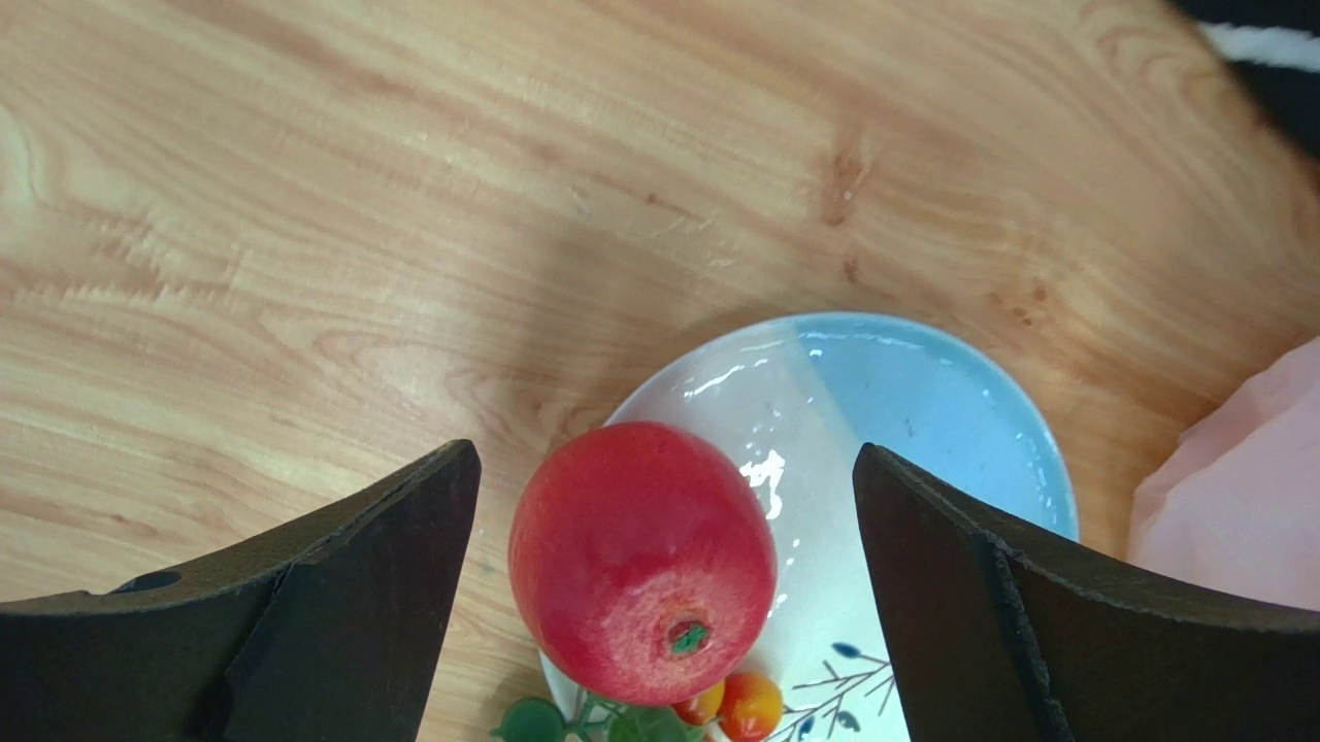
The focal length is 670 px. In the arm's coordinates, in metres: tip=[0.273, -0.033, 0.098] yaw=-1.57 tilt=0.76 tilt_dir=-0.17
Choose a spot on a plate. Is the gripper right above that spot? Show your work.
Plate: pixel (813, 384)
Going straight down, the gripper lands at: (642, 424)
Error right in the image: about 0.066 m
Error up in the image: about 0.005 m
Image right, in the arm's axes = (cos(yaw), sin(yaw)) = (cos(-1.57), sin(-1.57)) = (0.001, -1.000)
Image up, in the arm's axes = (-sin(yaw), cos(yaw)) = (1.000, 0.001)
Move = error right * image right + error up * image up = 0.066 * (0.001, -1.000) + 0.005 * (1.000, 0.001) = (0.005, -0.066) m
Target = tip + move = (0.273, -0.033) + (0.005, -0.066) = (0.278, -0.099) m
Length of the move = sqrt(0.005^2 + (-0.066)^2) = 0.066 m
Lined up (within 0.02 m)? 0.066 >= 0.02, so no
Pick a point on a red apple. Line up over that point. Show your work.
Red apple: pixel (639, 542)
Going straight down, the gripper lands at: (642, 424)
Error right in the image: about -0.004 m
Error up in the image: about -0.024 m
Image right, in the arm's axes = (cos(yaw), sin(yaw)) = (cos(-1.57), sin(-1.57)) = (0.001, -1.000)
Image up, in the arm's axes = (-sin(yaw), cos(yaw)) = (1.000, 0.001)
Move = error right * image right + error up * image up = -0.004 * (0.001, -1.000) + (-0.024) * (1.000, 0.001) = (-0.024, 0.004) m
Target = tip + move = (0.273, -0.033) + (-0.024, 0.004) = (0.249, -0.029) m
Length of the move = sqrt((-0.024)^2 + 0.004^2) = 0.024 m
Already lined up (within 0.02 m)? 0.024 >= 0.02, so no
